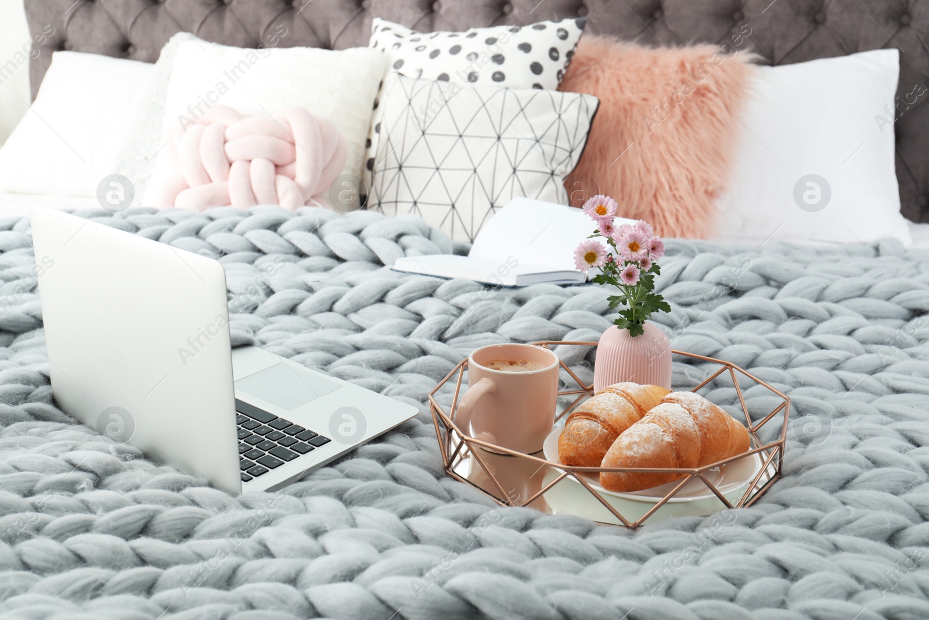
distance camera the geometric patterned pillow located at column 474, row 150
1756 millimeters
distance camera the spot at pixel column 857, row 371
1131 millimeters
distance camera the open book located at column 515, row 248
1442 millimeters
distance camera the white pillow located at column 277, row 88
1859 millimeters
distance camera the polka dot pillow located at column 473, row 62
1863 millimeters
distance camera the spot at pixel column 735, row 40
1967 millimeters
